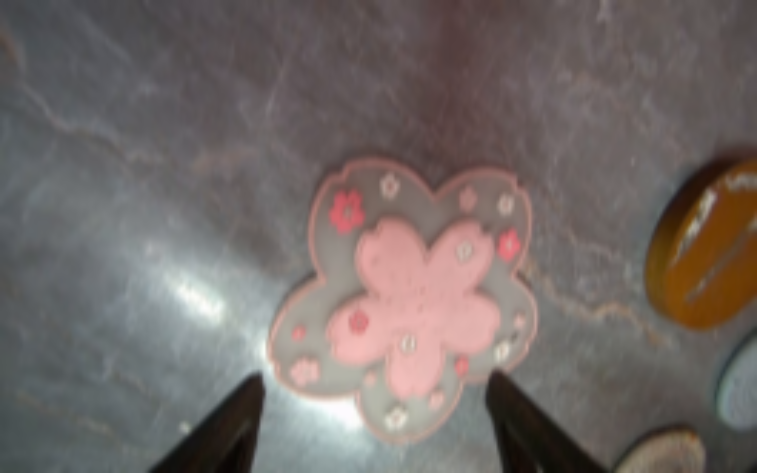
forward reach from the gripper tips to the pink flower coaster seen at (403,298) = 52 mm.
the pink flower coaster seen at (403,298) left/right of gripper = Right.
